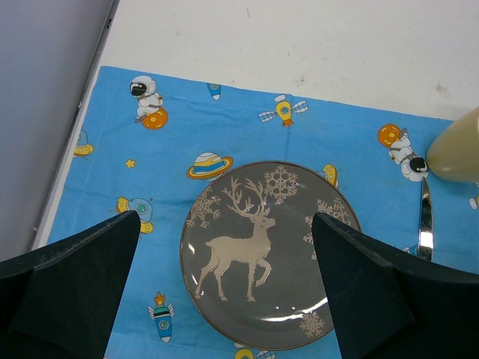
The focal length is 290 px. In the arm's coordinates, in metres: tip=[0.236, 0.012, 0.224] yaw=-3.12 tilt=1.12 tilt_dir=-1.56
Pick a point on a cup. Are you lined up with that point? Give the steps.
Cup: at (456, 149)
Going straight down, the gripper lands at: (230, 239)
Gap right in the picture ≈ 0.248 m
Gap up in the picture ≈ 0.093 m
Picture right, in the arm's axes = (cos(yaw), sin(yaw)) = (cos(-3.12), sin(-3.12)) = (-1.000, -0.022)
Picture up, in the arm's axes = (-sin(yaw), cos(yaw)) = (0.022, -1.000)
Move = gap right × picture right + gap up × picture up = 0.248 × (-1.000, -0.022) + 0.093 × (0.022, -1.000) = (-0.246, -0.098) m
New position = tip + move = (0.236, 0.012) + (-0.246, -0.098) = (-0.010, -0.086) m
Length of the move = √((-0.246)² + (-0.098)²) = 0.265 m
Lined up (within 0.02 m)? 0.265 ≥ 0.02, so no
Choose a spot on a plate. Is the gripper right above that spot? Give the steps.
Plate: at (262, 255)
Going straight down, the gripper lands at: (230, 239)
Gap right in the picture ≈ 0.038 m
Gap up in the picture ≈ -0.019 m
Picture right, in the arm's axes = (cos(yaw), sin(yaw)) = (cos(-3.12), sin(-3.12)) = (-1.000, -0.022)
Picture up, in the arm's axes = (-sin(yaw), cos(yaw)) = (0.022, -1.000)
Move = gap right × picture right + gap up × picture up = 0.038 × (-1.000, -0.022) + (-0.019) × (0.022, -1.000) = (-0.038, 0.018) m
New position = tip + move = (0.236, 0.012) + (-0.038, 0.018) = (0.198, 0.030) m
Length of the move = √((-0.038)² + 0.018²) = 0.042 m
Lined up (within 0.02 m)? 0.042 ≥ 0.02, so no
